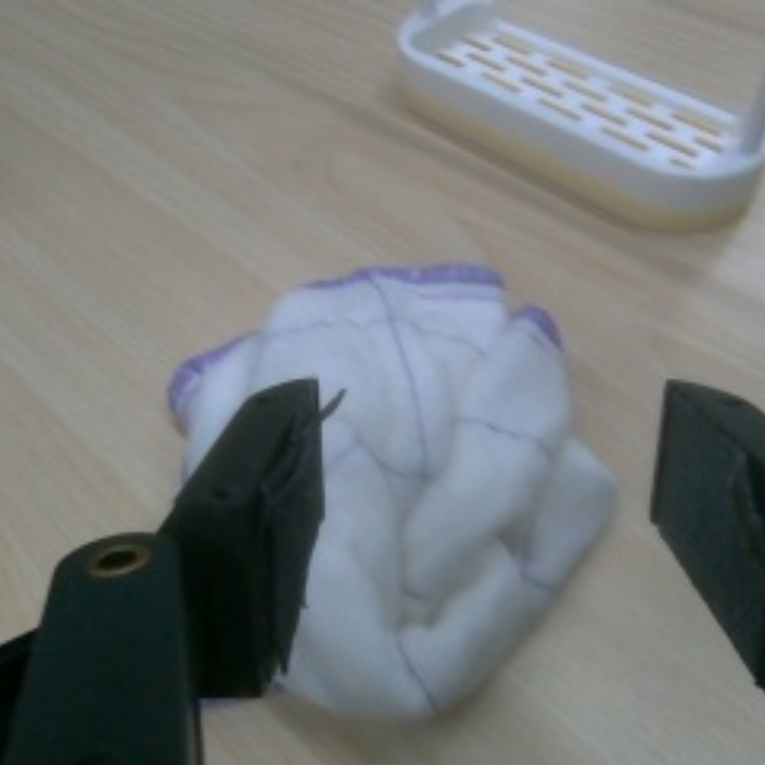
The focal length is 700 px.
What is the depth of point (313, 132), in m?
0.302
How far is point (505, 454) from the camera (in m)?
0.167
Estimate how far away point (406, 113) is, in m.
0.309
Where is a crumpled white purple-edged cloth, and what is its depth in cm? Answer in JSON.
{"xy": [419, 463], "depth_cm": 16.1}
